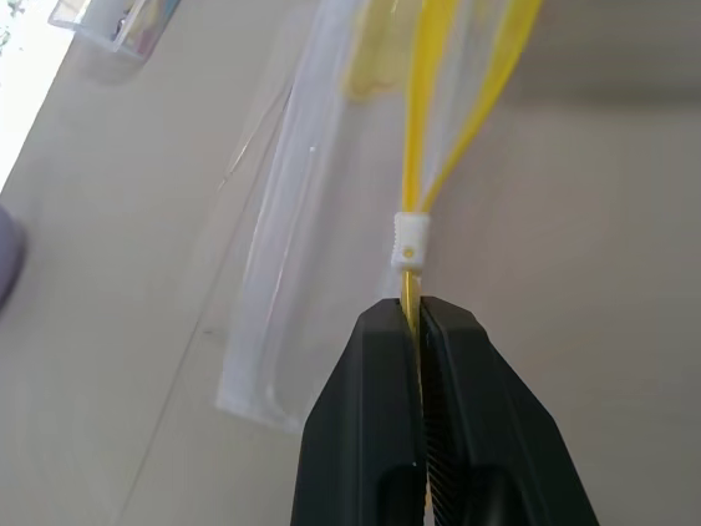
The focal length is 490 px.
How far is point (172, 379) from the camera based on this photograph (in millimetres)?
213

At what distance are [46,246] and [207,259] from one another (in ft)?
0.643

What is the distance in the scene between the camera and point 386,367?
0.232ft

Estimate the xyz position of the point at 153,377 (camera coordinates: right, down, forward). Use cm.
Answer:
(-8.9, 5.2, 22.2)

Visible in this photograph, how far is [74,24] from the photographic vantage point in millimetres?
380

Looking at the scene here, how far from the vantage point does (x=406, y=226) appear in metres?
0.099

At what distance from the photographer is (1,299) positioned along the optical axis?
1.209ft

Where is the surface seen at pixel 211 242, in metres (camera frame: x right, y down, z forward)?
(-0.062, -0.009, 0.222)

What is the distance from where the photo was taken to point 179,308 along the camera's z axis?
0.732 feet

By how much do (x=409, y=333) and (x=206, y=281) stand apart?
0.157 meters

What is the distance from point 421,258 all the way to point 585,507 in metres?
0.052

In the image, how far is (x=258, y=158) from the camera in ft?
0.718

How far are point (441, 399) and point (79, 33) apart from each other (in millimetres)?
439

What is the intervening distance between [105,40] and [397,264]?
0.365m

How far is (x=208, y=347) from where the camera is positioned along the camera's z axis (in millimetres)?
205

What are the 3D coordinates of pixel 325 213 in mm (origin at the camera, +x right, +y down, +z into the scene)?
(-9, -18, 183)

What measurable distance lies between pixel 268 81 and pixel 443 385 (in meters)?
0.198

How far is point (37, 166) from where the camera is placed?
0.410 metres
